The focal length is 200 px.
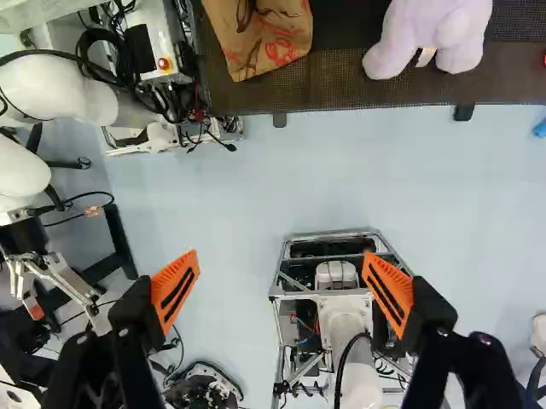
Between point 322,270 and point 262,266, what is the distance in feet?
2.09

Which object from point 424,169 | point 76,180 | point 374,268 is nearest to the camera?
point 374,268

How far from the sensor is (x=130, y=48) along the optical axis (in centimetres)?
57.8

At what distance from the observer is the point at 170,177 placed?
127.9cm

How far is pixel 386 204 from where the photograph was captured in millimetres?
1104

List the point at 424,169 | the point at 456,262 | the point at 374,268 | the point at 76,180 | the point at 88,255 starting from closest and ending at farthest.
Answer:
the point at 374,268 → the point at 424,169 → the point at 456,262 → the point at 76,180 → the point at 88,255

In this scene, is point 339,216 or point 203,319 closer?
point 339,216

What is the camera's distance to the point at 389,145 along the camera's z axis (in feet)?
3.32

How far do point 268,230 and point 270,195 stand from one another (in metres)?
0.23

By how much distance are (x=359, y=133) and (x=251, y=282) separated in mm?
1142

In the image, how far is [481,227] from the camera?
1050 millimetres

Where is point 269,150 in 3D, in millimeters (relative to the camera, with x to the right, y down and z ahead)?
(-63, -349, 1123)

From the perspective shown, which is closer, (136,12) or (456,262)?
(136,12)

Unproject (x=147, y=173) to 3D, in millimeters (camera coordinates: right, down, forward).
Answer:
(-856, -258, 1298)

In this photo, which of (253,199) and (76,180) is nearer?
(253,199)

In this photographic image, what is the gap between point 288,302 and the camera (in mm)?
734

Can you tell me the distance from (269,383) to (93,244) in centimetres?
181.3

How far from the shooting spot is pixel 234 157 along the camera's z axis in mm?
1169

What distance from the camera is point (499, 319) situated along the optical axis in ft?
3.92

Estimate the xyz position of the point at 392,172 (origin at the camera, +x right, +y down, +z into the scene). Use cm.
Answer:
(58.3, -21.3, 104.8)

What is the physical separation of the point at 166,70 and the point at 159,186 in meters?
0.89

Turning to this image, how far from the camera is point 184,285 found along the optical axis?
151 mm

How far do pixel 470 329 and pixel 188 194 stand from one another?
78.32 inches
